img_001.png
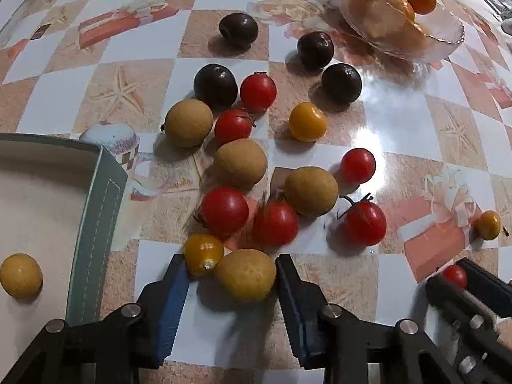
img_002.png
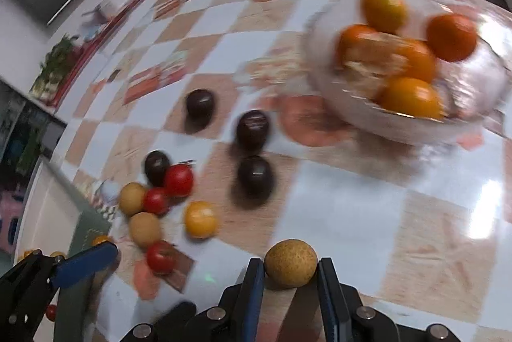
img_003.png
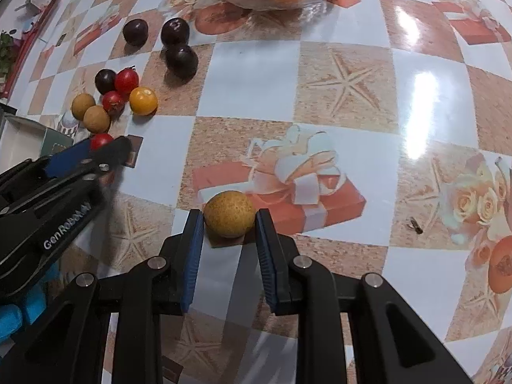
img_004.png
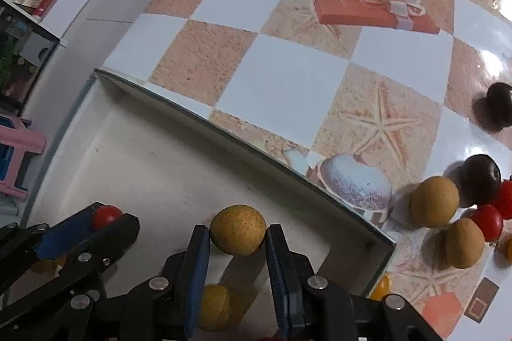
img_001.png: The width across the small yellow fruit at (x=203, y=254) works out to 1.9cm.
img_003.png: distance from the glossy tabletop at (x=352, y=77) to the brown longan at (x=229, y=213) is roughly 11.2cm
